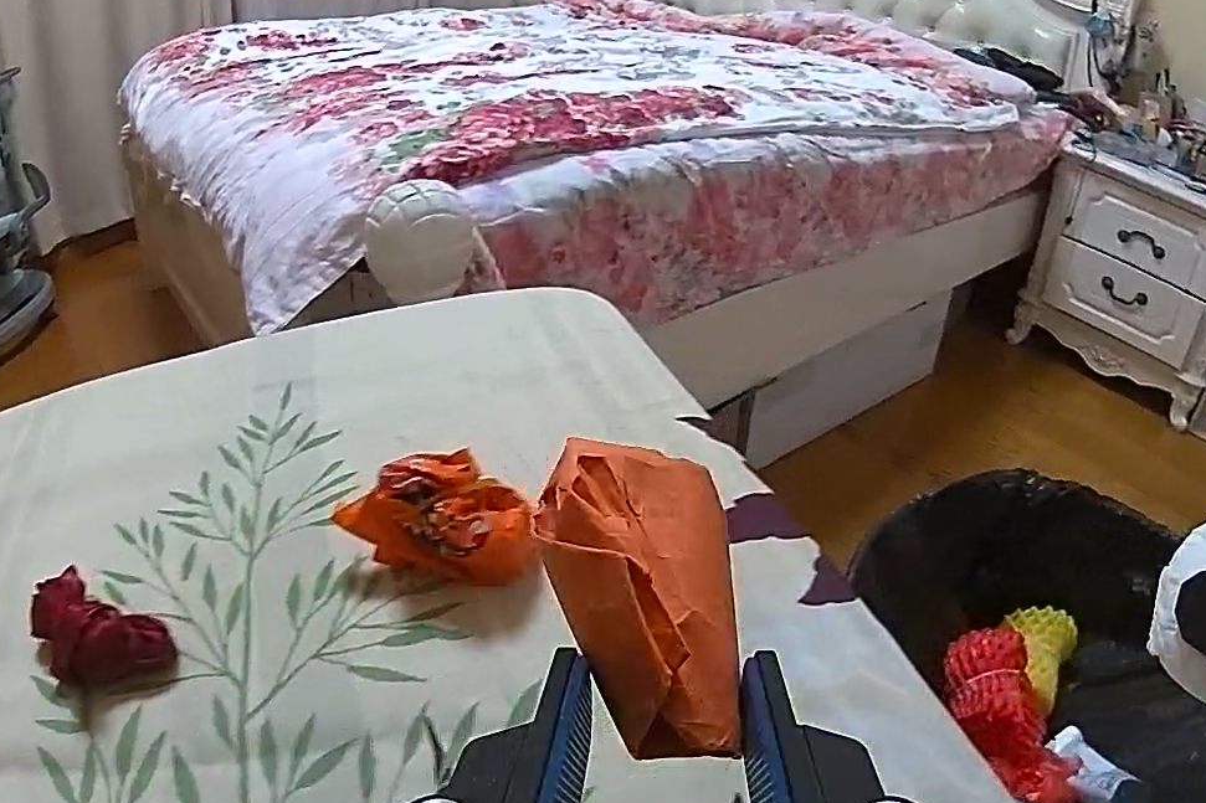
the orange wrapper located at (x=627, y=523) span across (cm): 3
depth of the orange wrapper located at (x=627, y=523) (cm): 12
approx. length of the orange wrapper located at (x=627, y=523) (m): 0.05
